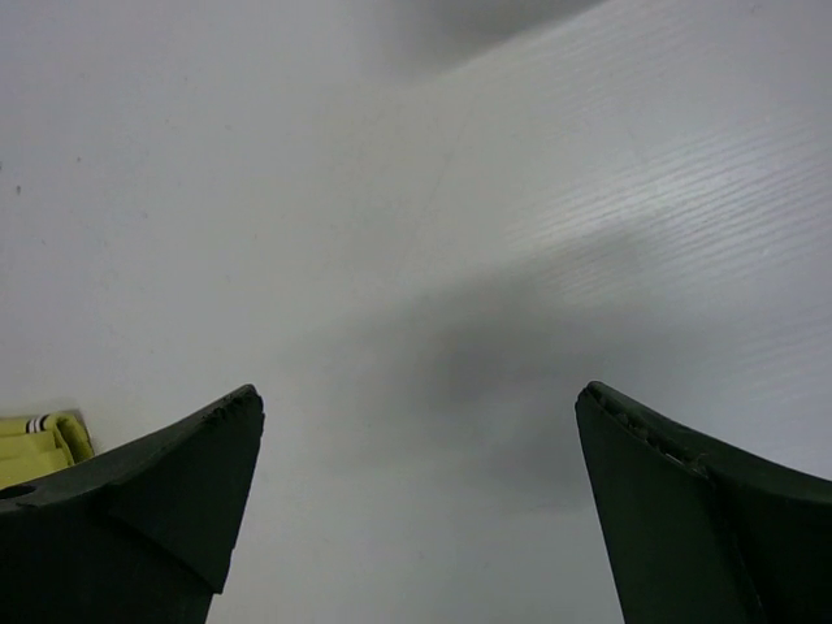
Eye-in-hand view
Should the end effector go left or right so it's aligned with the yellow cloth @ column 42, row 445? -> Easy: left.
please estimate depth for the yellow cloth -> Its depth is about 37.3 cm.
